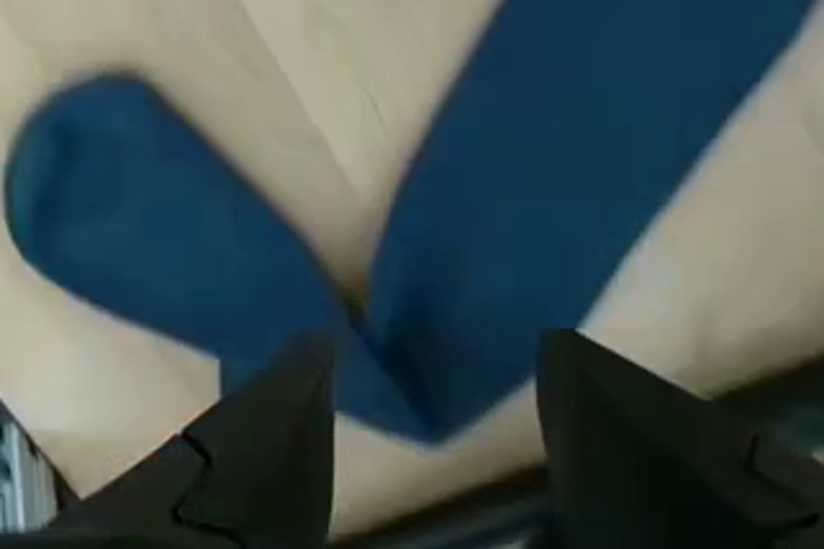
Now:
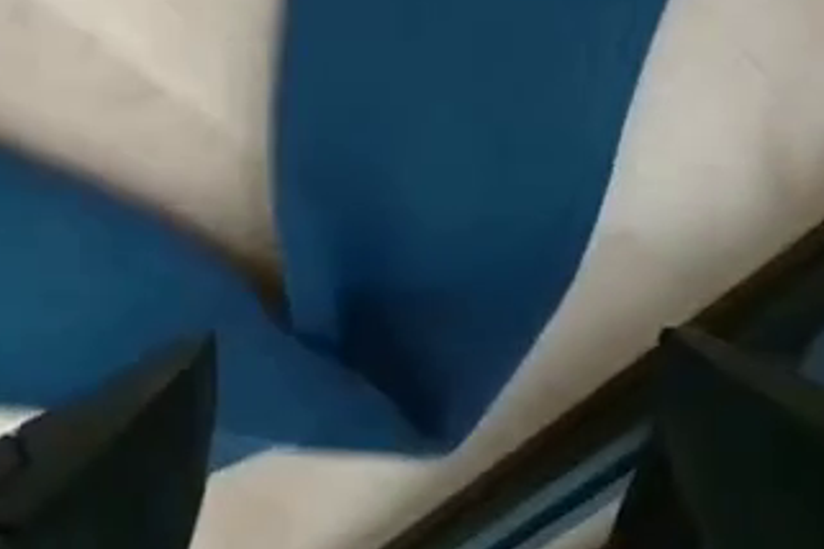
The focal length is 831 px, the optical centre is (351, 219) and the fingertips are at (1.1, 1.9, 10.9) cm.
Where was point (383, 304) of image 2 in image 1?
[424, 334]
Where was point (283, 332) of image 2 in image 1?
[351, 330]
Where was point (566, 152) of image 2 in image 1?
[574, 273]
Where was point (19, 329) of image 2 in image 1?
[168, 272]
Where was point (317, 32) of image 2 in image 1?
[447, 146]
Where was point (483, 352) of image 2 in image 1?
[479, 385]
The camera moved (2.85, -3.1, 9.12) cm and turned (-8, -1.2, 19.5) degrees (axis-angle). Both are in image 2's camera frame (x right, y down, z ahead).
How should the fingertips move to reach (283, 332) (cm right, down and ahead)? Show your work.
Match in image 1: (351, 330)
Lens distortion: small
Without the rotation = (351, 330) rotated by (8, 1.2, -19.5) degrees = (385, 206)
Disparity in y = 206 − 332 = -126 px
Pixels from centre = 206 − 219 = -13 px
Depth = (focal length × move down − pixels from centre × move ahead) / disparity = (831 × (-3.1) − (-13) × 9.12) / (-126) = (-2576.1 − (-118.56)) / (-126) = -2457.54 / (-126) = 19.5 cm
Right of the camera = (x − centre x) × depth / focal length = (283 − 351) × 19.5 / 831 = -1.6 cm
Down from the camera = (y − centre y) × depth / focal length = (332 − 219) × 19.5 / 831 = 2.7 cm
From the fingertips = (right, down, depth) − fingertips = (-1.6, 2.7, 19.5) − (1.1, 1.9, 10.9) = (-2.7, 0.8, 8.6) cm
Between the fingers? no
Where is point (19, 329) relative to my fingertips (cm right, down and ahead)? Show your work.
Match in image 1: (168, 272)
Lens distortion: small
Without the rotation = (168, 272) rotated by (8, 1.2, -19.5) degrees = (195, 213)
Disparity in x = 195 − 19 = 176 px
Pixels from centre = 195 − 351 = -156 px
Depth = (focal length × move right − pixels from centre × move ahead) / disparity = (831 × 2.85 − (-156) × 9.12) / 176 = (2368.35 − (-1422.72)) / 176 = 3791.07 / 176 = 21.5 cm
Right of the camera = (x − centre x) × depth / focal length = (19 − 351) × 21.5 / 831 = -8.6 cm
Down from the camera = (y − centre y) × depth / focal length = (329 − 219) × 21.5 / 831 = 2.8 cm
From the fingertips = (right, down, depth) − fingertips = (-8.6, 2.8, 21.5) − (1.1, 1.9, 10.9) = (-9.7, 0.9, 10.6) cm
Between the fingers? no
